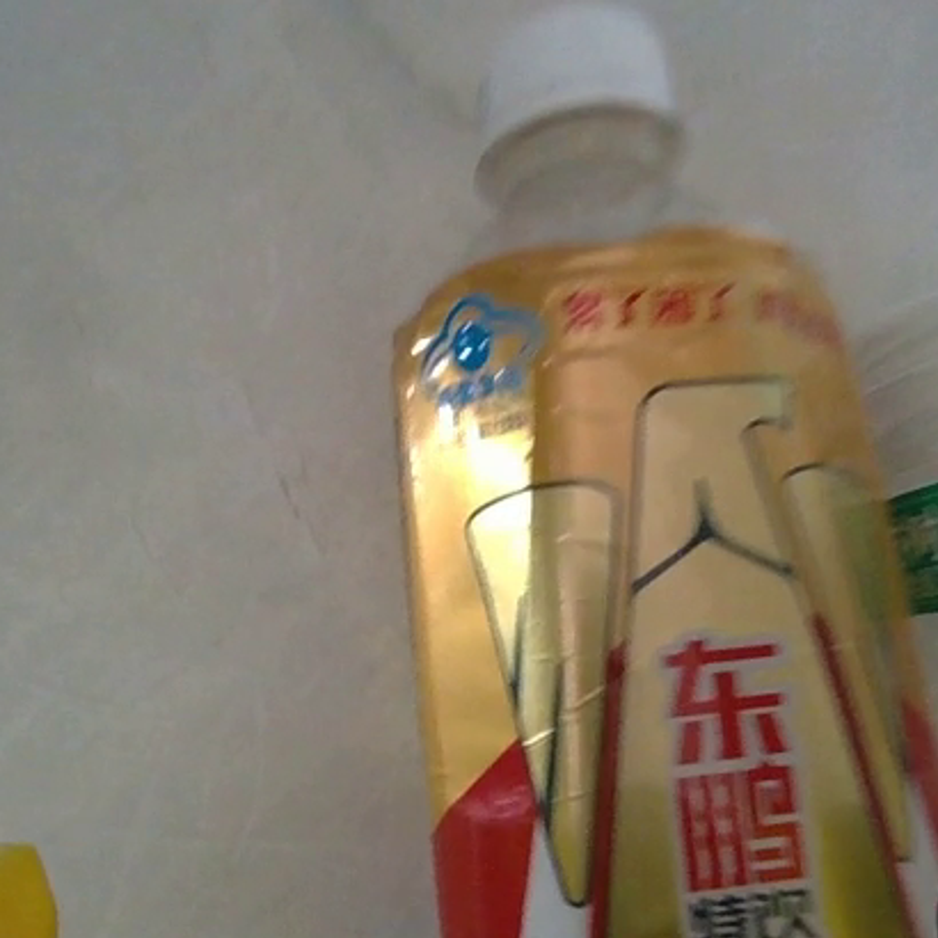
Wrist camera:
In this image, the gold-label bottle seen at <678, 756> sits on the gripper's right.
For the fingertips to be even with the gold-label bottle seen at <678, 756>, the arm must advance 0.009 meters.
